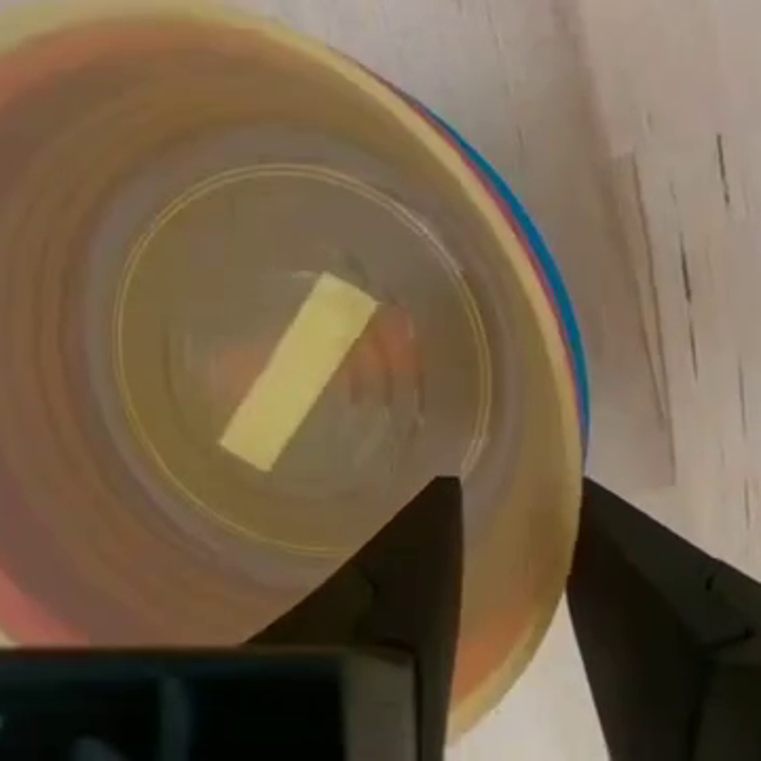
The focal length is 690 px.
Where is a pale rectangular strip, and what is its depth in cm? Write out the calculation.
Pixel: (301, 370)
Endpoints: (239, 457), (352, 286)
Size in pixels = sqrt((352 - 239)^2 + (457 - 286)^2) = 205 px
Real size: about 4.4 cm
Distance = focal length * real size / size in pixels = 690 * 4.4 / 205 = 14.8 cm
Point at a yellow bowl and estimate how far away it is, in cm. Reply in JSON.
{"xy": [60, 362], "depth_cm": 13.2}
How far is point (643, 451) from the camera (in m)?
0.152
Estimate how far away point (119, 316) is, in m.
0.138
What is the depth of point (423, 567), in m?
0.074
